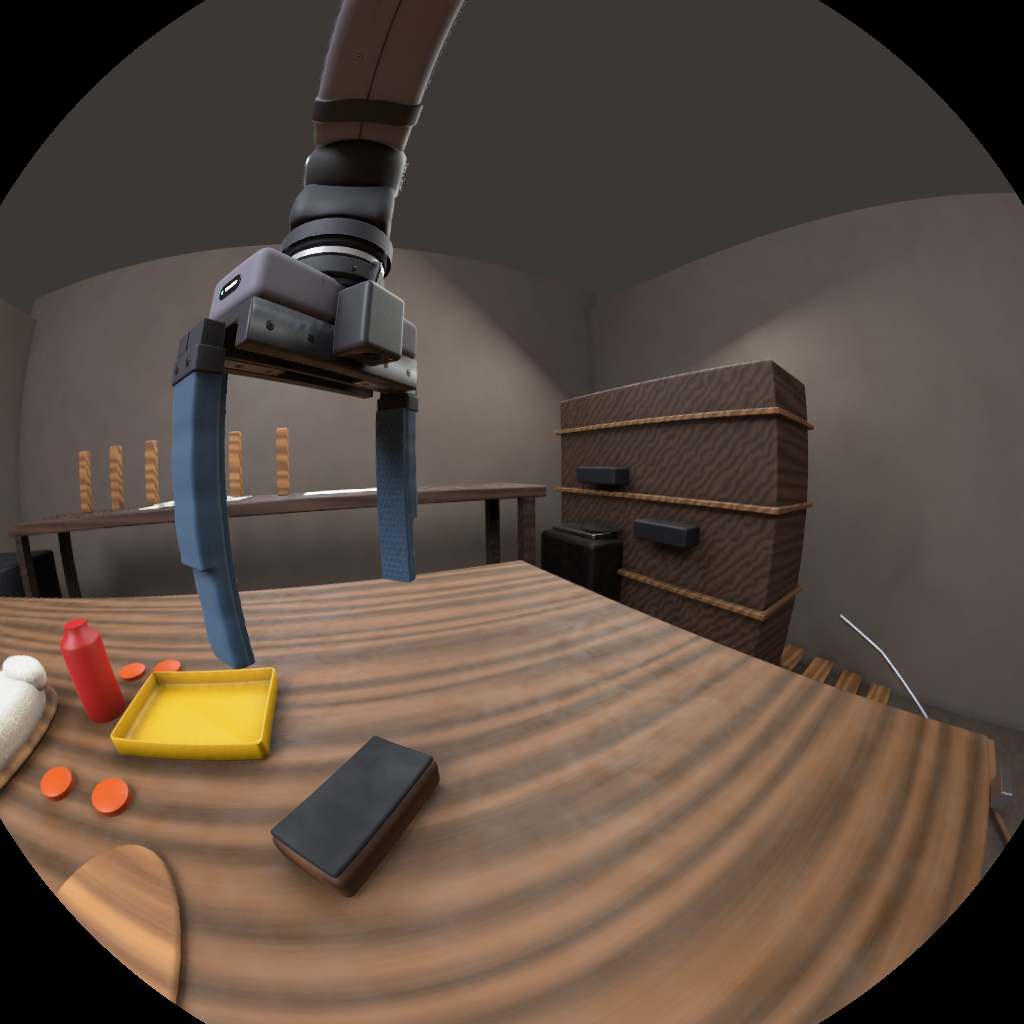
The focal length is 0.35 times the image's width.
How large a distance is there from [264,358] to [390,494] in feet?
0.417

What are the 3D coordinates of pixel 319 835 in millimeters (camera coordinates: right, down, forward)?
(-114, 191, 129)

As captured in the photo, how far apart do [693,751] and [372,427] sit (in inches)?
84.48

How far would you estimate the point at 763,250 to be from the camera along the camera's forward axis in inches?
49.10

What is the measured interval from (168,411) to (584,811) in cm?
251.3

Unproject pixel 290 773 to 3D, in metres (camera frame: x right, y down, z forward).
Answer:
(-0.184, 0.217, 0.202)

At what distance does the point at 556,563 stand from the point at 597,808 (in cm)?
164.5

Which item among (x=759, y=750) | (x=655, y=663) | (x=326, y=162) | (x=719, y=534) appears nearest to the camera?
(x=326, y=162)

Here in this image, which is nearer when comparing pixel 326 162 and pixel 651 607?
pixel 326 162

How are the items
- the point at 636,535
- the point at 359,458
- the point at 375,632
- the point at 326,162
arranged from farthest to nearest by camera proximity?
the point at 359,458 > the point at 636,535 > the point at 375,632 > the point at 326,162

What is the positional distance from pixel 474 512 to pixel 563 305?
178.2cm

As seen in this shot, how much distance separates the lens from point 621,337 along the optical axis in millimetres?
2357

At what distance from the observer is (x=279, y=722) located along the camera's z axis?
263 mm

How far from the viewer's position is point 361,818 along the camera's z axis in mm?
150

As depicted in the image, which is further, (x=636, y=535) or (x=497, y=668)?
(x=636, y=535)

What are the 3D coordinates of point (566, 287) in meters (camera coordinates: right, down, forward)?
(0.445, -1.832, 2.520)

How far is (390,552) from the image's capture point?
0.790 ft

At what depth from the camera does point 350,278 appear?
14.2 cm

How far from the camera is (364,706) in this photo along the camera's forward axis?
0.315 metres

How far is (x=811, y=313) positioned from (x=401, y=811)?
2.158m

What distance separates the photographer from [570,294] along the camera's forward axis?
8.346 ft

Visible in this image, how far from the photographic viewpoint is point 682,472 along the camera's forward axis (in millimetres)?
1326

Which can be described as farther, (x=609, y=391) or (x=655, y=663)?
(x=609, y=391)
